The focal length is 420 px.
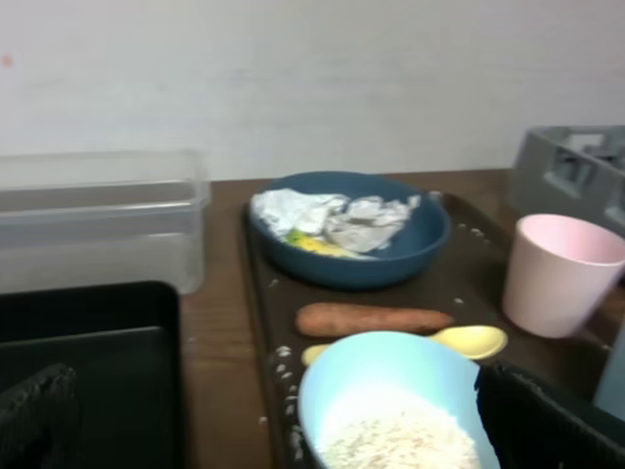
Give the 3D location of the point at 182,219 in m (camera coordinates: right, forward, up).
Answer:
(-0.106, 0.337, 0.012)

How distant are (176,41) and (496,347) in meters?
0.483

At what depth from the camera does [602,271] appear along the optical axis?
1.043 feet

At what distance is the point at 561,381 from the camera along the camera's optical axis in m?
0.327

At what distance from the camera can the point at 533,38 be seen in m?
0.631

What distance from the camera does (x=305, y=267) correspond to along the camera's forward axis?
0.381 m

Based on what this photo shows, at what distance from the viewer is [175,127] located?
55.9 centimetres

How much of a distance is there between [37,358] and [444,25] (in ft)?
2.005

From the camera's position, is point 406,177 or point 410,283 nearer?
point 410,283

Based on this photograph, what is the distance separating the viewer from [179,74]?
0.530m

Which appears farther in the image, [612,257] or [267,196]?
[267,196]

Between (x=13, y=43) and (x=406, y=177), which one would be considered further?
(x=406, y=177)

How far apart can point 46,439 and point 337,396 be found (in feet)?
0.718

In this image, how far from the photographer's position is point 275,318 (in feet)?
1.180

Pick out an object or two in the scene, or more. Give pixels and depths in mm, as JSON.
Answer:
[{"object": "carrot", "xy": [370, 319], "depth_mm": 341}, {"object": "bowl", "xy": [397, 390], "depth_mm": 284}]

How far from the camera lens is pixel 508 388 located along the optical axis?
89 millimetres

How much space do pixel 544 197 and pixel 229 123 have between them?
413 millimetres

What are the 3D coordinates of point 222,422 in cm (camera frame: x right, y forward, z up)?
(-6.0, 27.3, -12.4)
